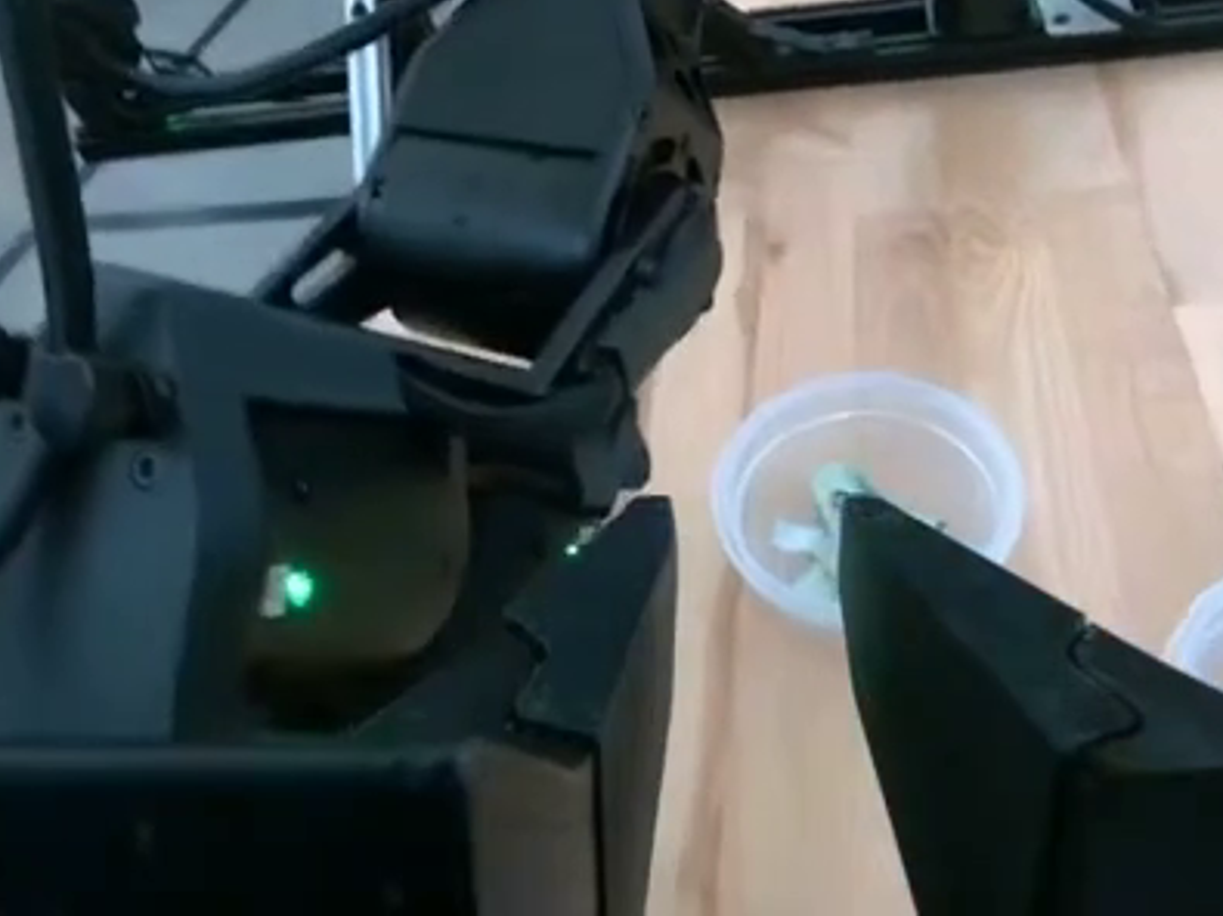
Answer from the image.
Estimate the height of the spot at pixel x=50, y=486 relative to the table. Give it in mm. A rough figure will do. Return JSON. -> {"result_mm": 242}
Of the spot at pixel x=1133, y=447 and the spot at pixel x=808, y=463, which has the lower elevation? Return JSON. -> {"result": "spot at pixel x=1133, y=447"}
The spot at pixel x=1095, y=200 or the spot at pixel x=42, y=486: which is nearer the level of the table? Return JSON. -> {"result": "spot at pixel x=1095, y=200"}
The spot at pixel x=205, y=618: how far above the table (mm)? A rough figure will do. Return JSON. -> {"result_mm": 230}
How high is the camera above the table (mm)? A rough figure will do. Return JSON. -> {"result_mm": 341}
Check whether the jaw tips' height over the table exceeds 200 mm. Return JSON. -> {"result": true}
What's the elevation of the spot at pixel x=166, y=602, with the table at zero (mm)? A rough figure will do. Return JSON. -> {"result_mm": 234}
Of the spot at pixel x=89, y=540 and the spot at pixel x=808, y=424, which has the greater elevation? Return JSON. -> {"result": "spot at pixel x=89, y=540"}
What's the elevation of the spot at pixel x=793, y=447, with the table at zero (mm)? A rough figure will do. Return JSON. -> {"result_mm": 33}
